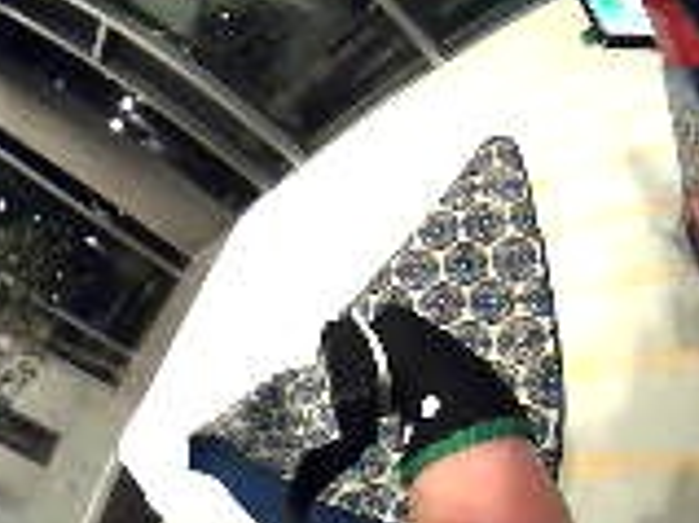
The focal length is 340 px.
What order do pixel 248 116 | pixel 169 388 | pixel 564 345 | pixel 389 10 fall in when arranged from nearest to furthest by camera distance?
1. pixel 564 345
2. pixel 169 388
3. pixel 389 10
4. pixel 248 116

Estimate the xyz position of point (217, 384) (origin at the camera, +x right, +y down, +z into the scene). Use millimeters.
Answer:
(-219, 210, 523)

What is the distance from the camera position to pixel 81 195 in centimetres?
260.8

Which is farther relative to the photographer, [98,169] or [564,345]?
[98,169]

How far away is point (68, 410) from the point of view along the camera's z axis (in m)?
1.93

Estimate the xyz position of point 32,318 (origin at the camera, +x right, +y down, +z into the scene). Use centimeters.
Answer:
(-176.1, 28.9, 136.8)

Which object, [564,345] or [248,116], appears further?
[248,116]

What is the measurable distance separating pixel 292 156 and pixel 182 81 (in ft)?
3.12

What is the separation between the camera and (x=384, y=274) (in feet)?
1.09

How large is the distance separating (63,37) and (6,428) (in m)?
3.03

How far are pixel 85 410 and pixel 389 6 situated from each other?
349.1cm

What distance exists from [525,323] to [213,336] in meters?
0.61

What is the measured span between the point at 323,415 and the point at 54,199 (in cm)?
361.3

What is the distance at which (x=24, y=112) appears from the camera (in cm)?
166.6

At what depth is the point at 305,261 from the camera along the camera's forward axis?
1.855 ft

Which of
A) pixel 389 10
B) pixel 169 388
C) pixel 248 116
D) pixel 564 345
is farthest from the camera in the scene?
pixel 248 116

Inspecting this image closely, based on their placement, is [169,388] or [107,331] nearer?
[169,388]

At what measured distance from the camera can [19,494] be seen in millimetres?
1406

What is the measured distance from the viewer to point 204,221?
2517 millimetres

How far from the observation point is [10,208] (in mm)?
2175

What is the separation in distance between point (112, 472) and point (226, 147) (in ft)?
9.21

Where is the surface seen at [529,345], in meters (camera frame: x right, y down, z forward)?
(0.134, 0.058, 0.237)

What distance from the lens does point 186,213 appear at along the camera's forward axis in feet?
7.99
